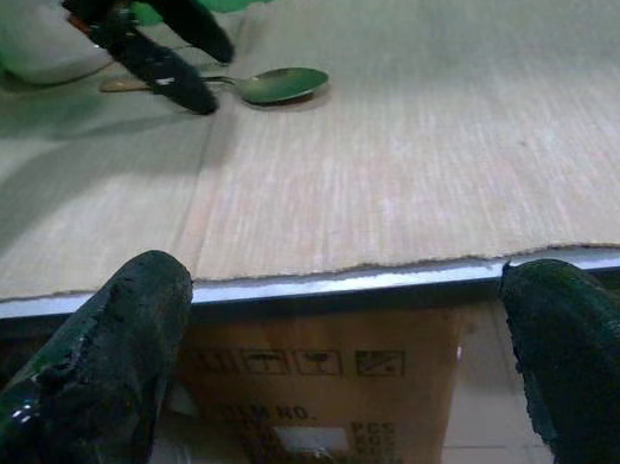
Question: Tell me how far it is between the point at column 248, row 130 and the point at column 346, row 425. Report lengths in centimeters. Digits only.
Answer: 44.9

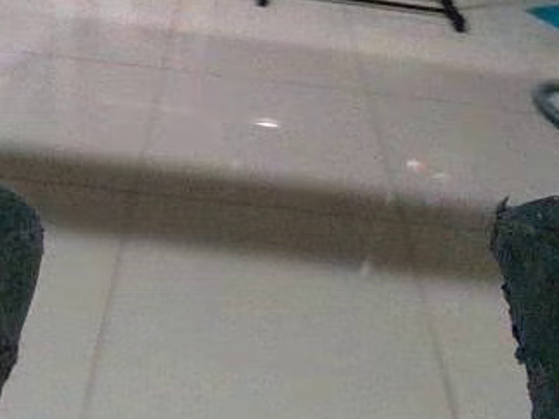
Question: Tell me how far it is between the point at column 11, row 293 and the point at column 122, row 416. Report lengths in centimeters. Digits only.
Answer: 85.9

